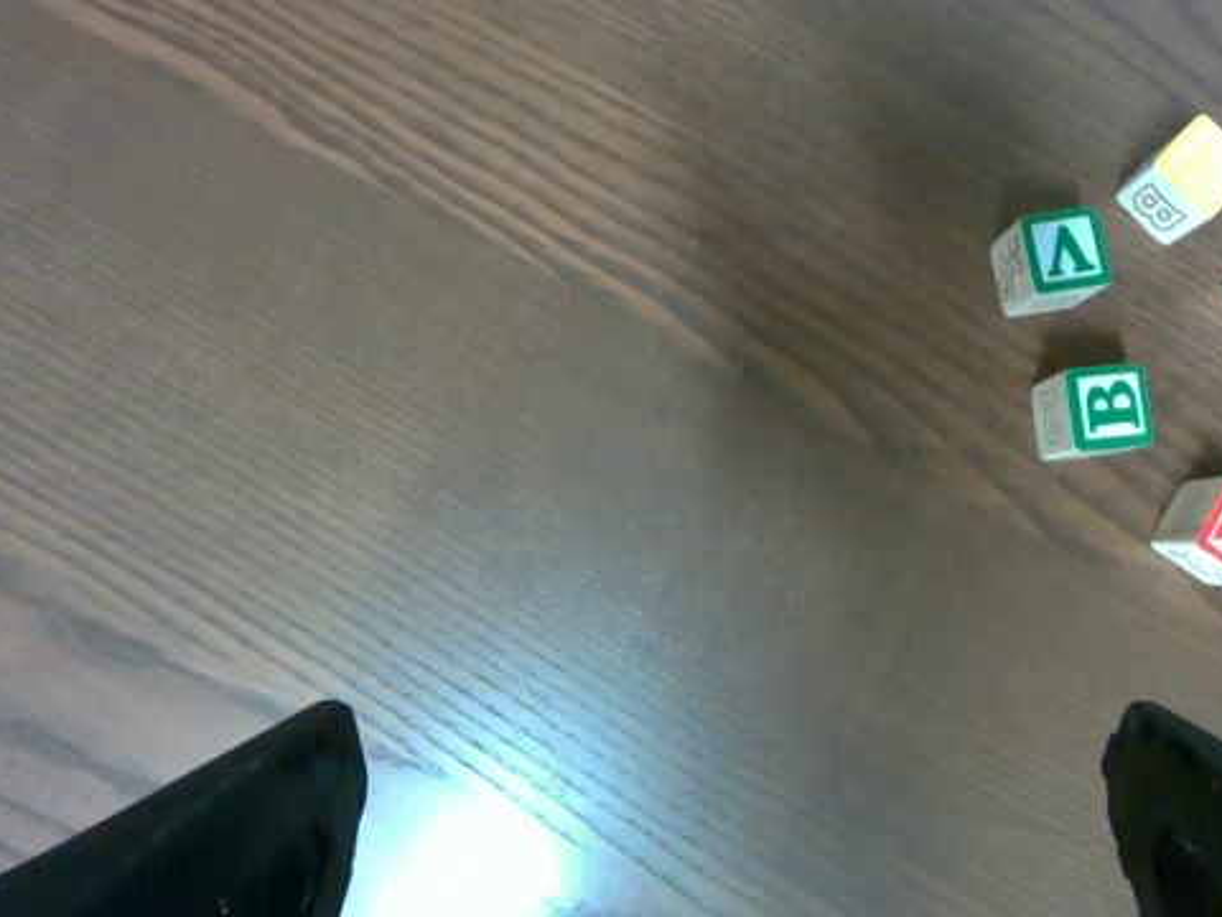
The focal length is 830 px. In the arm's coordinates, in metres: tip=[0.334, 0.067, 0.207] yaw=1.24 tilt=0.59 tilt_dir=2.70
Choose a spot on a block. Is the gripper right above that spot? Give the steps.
Block: at (1200, 169)
Spot straight below the gripper: (680, 626)
Gap right in the image: about 0.189 m
Gap up in the image: about 0.172 m
Image right, in the arm's axes = (cos(yaw), sin(yaw)) = (cos(1.24), sin(1.24)) = (0.325, 0.946)
Image up, in the arm's axes = (-sin(yaw), cos(yaw)) = (-0.946, 0.325)
Move = gap right * image right + gap up * image up = 0.189 * (0.325, 0.946) + 0.172 * (-0.946, 0.325) = (-0.101, 0.235) m
Target = tip + move = (0.334, 0.067) + (-0.101, 0.235) = (0.233, 0.302) m
Length of the move = sqrt((-0.101)^2 + 0.235^2) = 0.256 m
Lined up (within 0.02 m)? 0.256 >= 0.02, so no
